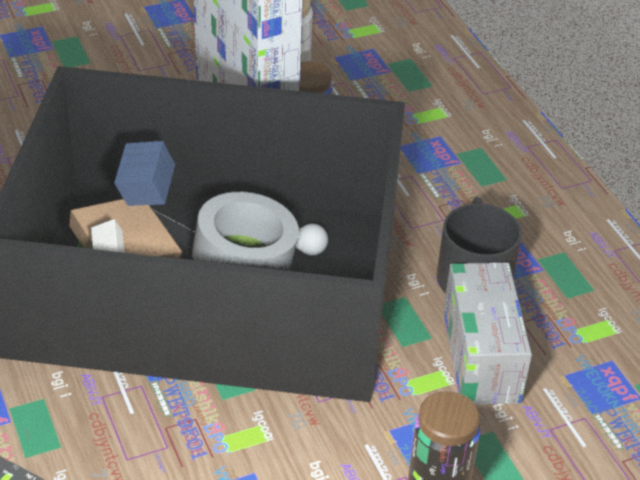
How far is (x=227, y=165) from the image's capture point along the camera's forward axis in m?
1.60

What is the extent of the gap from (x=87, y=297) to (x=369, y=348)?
0.29m

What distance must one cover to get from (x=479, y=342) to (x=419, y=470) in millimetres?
165

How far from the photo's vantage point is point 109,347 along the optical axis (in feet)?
4.62

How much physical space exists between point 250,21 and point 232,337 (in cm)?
38.4

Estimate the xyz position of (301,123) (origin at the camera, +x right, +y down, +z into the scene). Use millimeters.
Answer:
(-21, -134, 1546)

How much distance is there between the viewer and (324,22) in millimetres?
1932

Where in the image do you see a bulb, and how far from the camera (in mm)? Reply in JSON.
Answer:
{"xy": [312, 239], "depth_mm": 1547}

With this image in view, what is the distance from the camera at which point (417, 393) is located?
56.19 inches

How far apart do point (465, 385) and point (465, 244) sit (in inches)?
9.17

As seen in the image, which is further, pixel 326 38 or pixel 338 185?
pixel 326 38

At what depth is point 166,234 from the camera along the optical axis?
57.72 inches

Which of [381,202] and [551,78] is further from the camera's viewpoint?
[551,78]

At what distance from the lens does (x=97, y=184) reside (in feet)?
5.41

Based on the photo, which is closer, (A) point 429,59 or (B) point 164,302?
(B) point 164,302

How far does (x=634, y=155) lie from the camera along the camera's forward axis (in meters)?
2.79

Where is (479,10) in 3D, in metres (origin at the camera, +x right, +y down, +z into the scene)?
(0.374, -0.539, 3.163)

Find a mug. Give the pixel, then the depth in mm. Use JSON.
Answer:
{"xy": [478, 237], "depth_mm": 1570}

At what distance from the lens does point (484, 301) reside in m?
1.42
